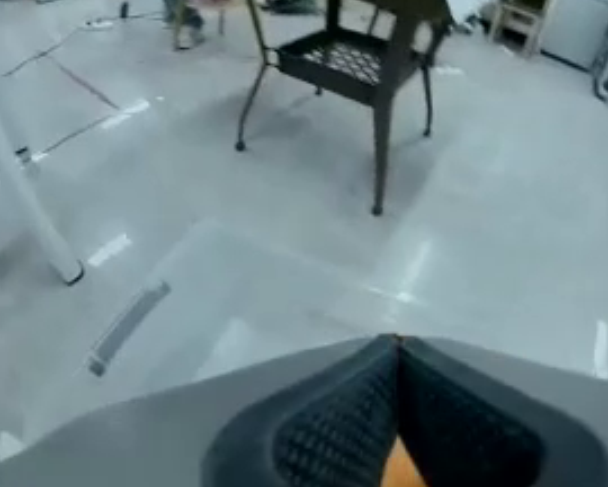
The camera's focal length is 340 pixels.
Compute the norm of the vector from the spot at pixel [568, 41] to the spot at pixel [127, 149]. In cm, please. 350.7 centimetres
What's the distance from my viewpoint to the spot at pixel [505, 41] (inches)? 95.3 inches
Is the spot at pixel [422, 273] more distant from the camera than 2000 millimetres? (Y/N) N
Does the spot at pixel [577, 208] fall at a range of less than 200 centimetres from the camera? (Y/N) Y
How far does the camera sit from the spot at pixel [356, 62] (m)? 0.989 metres
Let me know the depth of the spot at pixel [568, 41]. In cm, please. 212.5 centimetres
